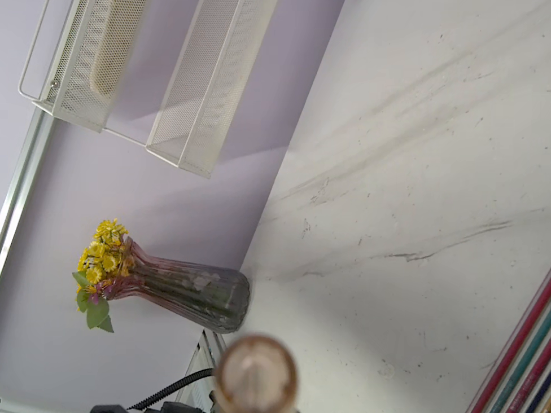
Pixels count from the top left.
I'm wondering how far point [389, 210] is from point [541, 79].
a. 677 millimeters
b. 262 millimeters
c. 421 millimeters
d. 163 millimeters
d. 163 millimeters
Determine whether point [541, 79] is positioned farther from the camera than point [116, 262].
a. No
b. Yes
a. No
Estimate the distance from the camera to point [340, 100].
a. 268 millimeters
b. 587 millimeters
b. 587 millimeters
what depth is point [99, 55] at
a. 485 millimeters
b. 339 millimeters
c. 237 millimeters
d. 166 millimeters
a. 485 millimeters
Could you estimate how far point [251, 317] is from the camera?
a. 610 millimeters
b. 1022 millimeters
a. 610 millimeters
